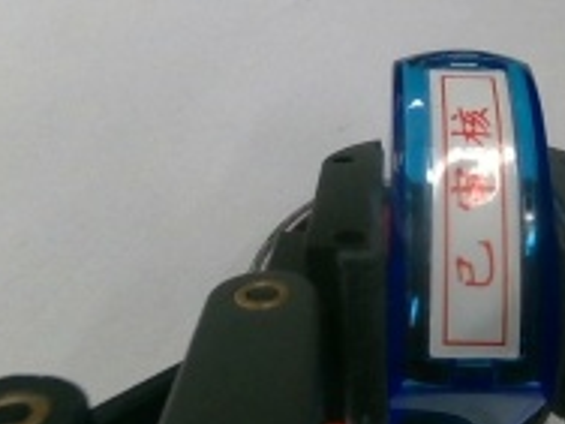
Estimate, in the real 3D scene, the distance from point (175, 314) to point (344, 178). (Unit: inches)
roughly 2.6 in

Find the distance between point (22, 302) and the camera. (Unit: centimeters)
roughly 15.5 cm

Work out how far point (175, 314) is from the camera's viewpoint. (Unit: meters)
roughly 0.151 m

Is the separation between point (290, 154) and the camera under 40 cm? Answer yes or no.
yes

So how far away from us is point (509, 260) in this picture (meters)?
roughly 0.087 m

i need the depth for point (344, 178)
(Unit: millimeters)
roughly 101 mm

